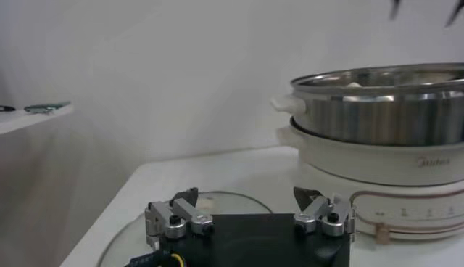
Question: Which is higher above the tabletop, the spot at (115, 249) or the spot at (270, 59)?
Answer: spot at (270, 59)

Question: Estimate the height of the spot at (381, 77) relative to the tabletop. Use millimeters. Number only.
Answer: 200

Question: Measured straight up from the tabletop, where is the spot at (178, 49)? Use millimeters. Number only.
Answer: 310

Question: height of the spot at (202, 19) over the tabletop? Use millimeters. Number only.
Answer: 378

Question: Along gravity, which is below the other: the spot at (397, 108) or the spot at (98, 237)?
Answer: spot at (98, 237)

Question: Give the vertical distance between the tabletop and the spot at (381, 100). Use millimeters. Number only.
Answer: 206

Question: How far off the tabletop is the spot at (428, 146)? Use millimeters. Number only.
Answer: 150

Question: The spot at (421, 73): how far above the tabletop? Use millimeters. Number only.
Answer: 204

